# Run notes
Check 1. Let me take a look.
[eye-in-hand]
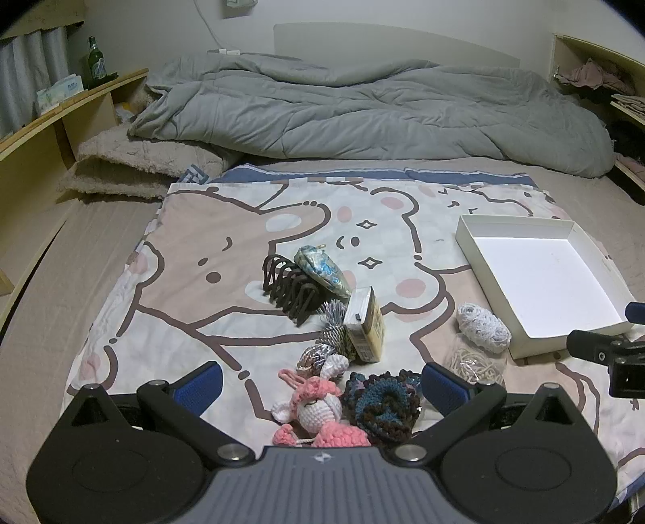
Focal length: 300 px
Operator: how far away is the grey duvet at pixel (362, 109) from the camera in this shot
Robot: 76.7 centimeters.
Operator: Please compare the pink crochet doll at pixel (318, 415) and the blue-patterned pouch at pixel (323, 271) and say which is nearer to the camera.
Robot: The pink crochet doll.
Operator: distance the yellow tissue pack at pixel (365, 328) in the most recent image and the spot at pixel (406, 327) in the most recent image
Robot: 9.4 centimeters.
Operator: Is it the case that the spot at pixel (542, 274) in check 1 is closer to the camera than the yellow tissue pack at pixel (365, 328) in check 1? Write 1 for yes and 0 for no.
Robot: 0
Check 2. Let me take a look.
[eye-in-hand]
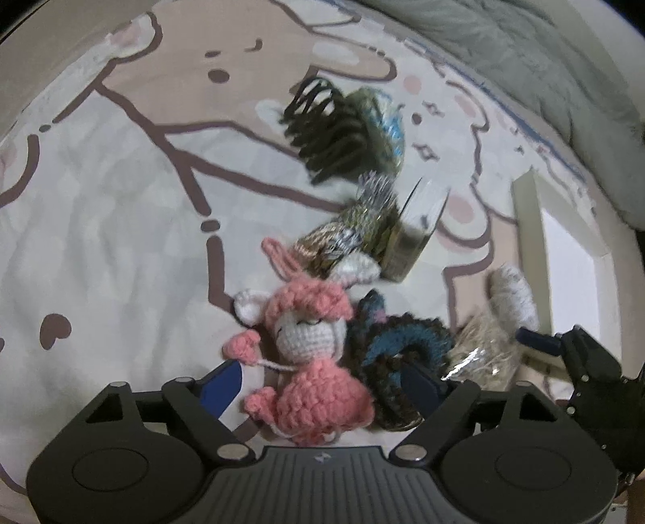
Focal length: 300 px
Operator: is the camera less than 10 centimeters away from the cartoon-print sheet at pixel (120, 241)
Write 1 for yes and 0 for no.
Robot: 0
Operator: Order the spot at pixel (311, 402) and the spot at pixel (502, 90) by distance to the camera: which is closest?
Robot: The spot at pixel (311, 402).
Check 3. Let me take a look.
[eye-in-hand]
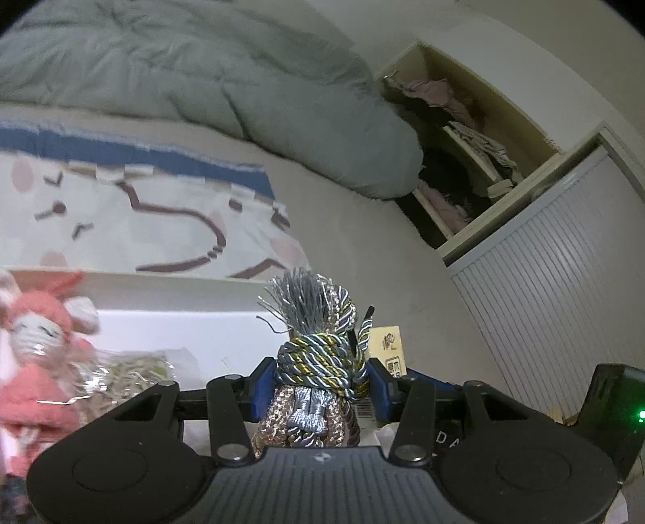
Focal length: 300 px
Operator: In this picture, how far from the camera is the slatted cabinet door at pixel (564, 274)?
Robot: 73.4 centimeters.
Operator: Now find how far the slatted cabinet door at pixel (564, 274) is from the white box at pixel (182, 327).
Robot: 103.3 centimeters.
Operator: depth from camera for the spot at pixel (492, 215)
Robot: 84.2 centimeters.
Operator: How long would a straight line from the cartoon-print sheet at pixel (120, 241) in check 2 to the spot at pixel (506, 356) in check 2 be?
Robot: 36.0 centimeters.
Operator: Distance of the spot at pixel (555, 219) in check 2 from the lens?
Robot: 39.4 centimeters.
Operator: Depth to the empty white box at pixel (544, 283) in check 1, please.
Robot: 42.0 centimeters.
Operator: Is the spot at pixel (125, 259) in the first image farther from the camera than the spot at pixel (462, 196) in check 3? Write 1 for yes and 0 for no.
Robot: 0
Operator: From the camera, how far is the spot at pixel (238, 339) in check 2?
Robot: 18.5 centimeters.
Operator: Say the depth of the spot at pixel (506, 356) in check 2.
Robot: 26.3 centimeters.
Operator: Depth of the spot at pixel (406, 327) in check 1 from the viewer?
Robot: 37.4 centimeters.
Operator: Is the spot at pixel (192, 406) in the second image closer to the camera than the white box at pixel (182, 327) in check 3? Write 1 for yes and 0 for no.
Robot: 1
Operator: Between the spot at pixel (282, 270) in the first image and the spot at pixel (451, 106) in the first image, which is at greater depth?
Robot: The spot at pixel (451, 106) in the first image.
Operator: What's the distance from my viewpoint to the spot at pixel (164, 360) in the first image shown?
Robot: 34.5 centimeters.
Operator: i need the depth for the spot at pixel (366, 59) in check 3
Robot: 98.2 centimeters.
